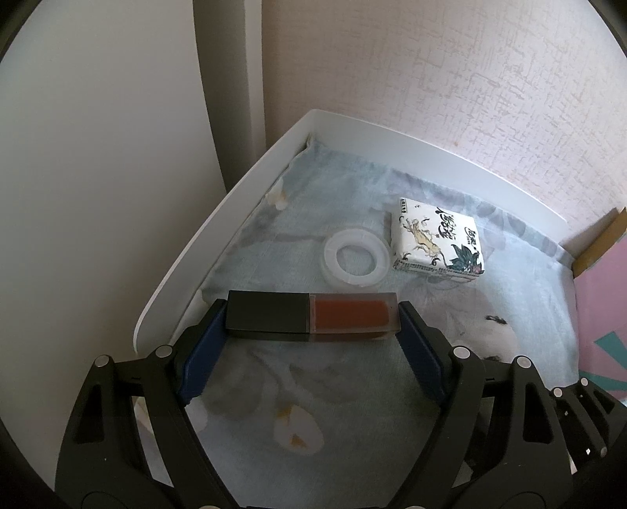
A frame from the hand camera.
Tell me the distance between pixel [365, 351] and pixel [453, 292]. Report lengths in inches. Number only. -> 3.1
Guess how far pixel [191, 338] is from the lens. Report lengths in inches. Number only. -> 3.2
camera-to-pixel [505, 292] minus camera-to-pixel [362, 460] (inches)? Number only. -> 2.3
depth check: pixel [453, 292] beyond pixel [148, 394]? -> Yes.
How far does the camera sit from pixel [365, 351] (inches)? Number only. -> 5.1
